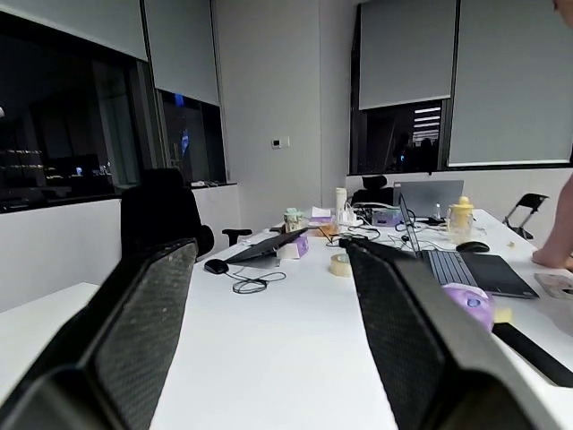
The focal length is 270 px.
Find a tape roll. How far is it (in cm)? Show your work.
Position in the image: (341, 268)
Endpoints: (340, 253), (340, 276)
Size in the image = 276 - 253 = 23 px
Actual size ≈ 7.7 cm
Depth = focal length · actual size / size in the image = 270 · 7.7 / 23 = 90.4 cm
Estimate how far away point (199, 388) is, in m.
0.433
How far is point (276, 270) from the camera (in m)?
0.902
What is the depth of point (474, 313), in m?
0.515
